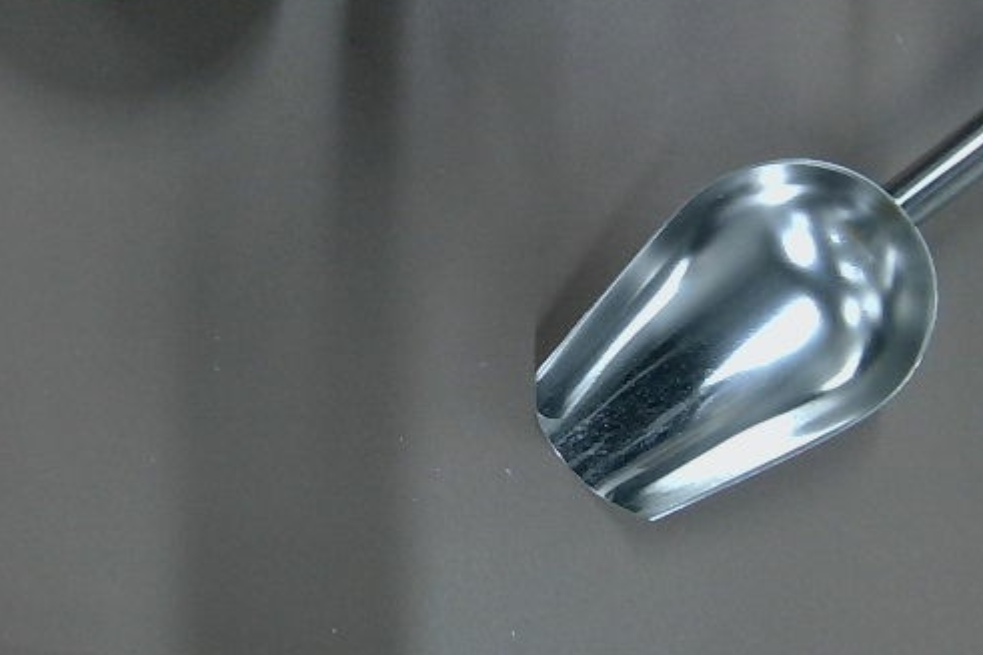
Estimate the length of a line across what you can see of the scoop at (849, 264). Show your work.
Physical span ≈ 8.5 cm
Opposite edges: (797, 160), (908, 382)
Span in the image = sqrt((908 - 797)^2 + (382 - 160)^2) = 248 px
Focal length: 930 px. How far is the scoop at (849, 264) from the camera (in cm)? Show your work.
Depth = focal length * physical span / span in the image = 930 * 8.5 / 248 = 31.9 cm
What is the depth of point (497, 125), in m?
0.362
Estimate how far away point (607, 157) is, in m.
0.361
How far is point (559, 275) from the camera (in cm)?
36.2
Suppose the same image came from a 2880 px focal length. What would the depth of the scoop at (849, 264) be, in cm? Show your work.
Depth = focal length * physical span / span in the image = 2880 * 8.5 / 248 = 98.7 cm
